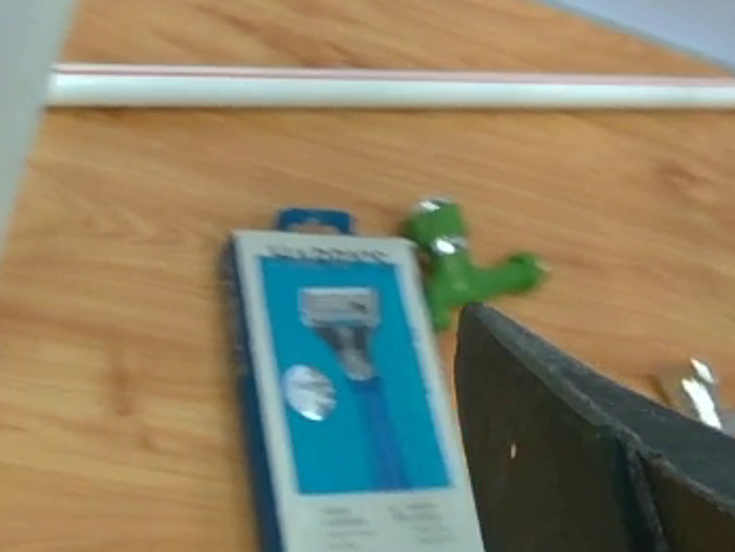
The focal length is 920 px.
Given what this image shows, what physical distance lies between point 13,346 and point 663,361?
0.428m

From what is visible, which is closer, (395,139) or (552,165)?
(395,139)

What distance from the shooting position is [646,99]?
0.774 m

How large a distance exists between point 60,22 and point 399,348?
347mm

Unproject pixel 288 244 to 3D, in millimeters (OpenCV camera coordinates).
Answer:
(-46, -18, 518)

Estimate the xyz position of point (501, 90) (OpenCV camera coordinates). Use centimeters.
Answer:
(9.6, -13.7, 68.9)

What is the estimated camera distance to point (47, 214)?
491mm

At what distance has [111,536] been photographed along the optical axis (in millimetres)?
430

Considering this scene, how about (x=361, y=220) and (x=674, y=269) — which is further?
(x=674, y=269)

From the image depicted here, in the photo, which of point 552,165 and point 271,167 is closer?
point 271,167

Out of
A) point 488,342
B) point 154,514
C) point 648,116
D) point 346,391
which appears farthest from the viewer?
point 648,116

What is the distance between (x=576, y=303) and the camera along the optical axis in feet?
2.116

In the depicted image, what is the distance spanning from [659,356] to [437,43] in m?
0.277

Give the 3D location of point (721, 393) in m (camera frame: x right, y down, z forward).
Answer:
(0.234, 0.078, 0.667)

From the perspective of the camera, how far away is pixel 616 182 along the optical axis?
2.387 ft

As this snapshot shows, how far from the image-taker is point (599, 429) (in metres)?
0.101

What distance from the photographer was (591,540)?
103 millimetres

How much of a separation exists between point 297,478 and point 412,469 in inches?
2.60

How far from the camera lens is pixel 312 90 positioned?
60.5 cm

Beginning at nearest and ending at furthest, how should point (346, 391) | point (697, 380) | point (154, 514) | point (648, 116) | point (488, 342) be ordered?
point (488, 342)
point (154, 514)
point (346, 391)
point (697, 380)
point (648, 116)

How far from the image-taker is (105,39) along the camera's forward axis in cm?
56.6

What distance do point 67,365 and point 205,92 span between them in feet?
0.648
